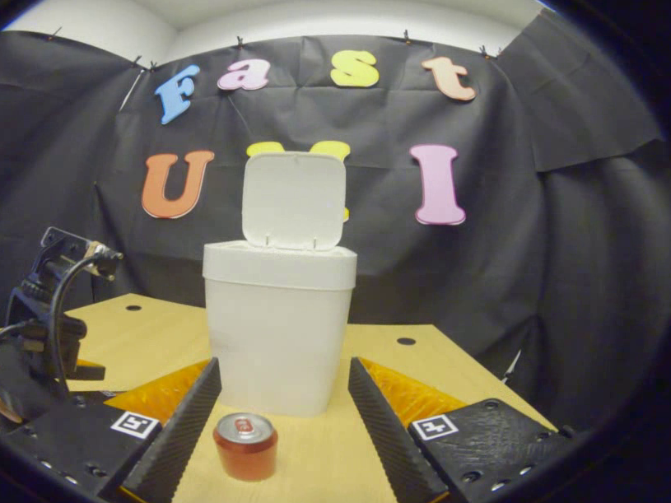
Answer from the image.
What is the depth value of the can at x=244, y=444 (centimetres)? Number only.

16.8

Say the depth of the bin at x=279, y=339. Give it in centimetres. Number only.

31.3

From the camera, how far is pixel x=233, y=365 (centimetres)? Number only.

31.9

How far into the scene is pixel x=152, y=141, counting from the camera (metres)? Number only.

0.818

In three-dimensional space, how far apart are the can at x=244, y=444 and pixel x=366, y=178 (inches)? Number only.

32.0

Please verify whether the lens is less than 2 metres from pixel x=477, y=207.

yes

